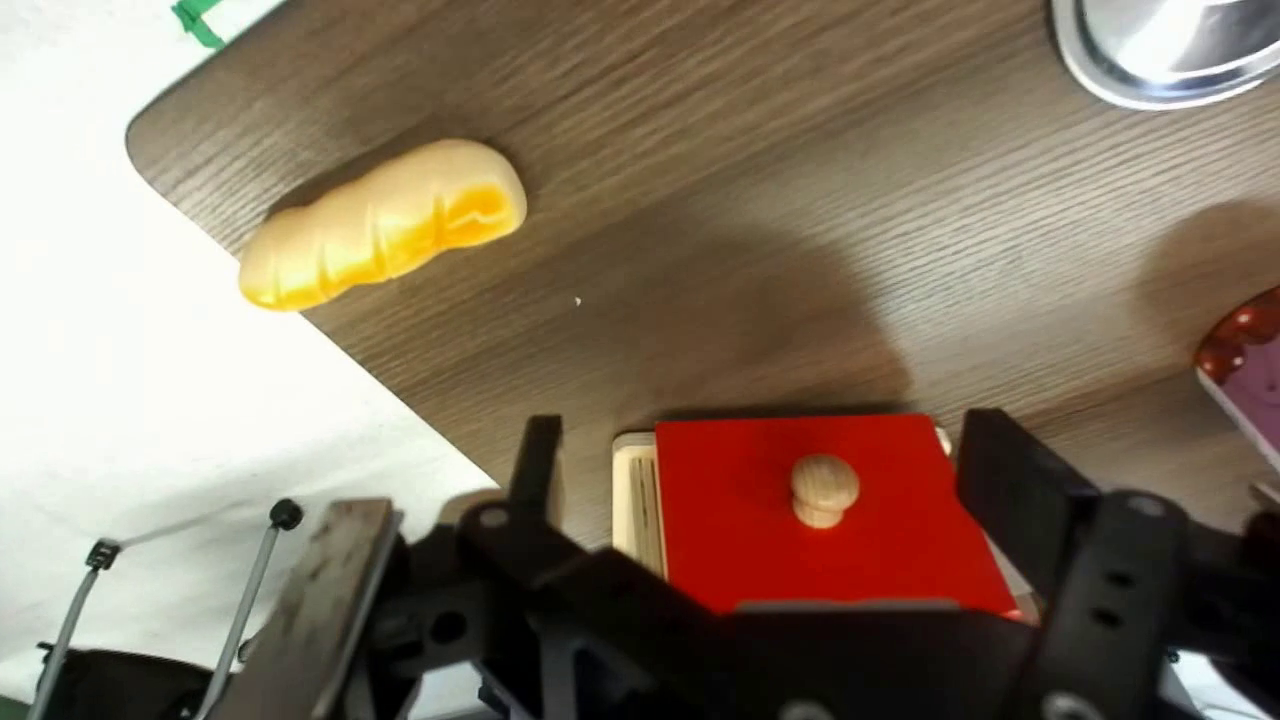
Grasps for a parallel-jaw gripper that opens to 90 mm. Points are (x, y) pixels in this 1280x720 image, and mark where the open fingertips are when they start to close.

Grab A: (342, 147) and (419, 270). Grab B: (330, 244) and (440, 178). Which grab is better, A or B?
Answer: A

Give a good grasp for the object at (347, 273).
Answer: [[332, 141], [424, 276]]

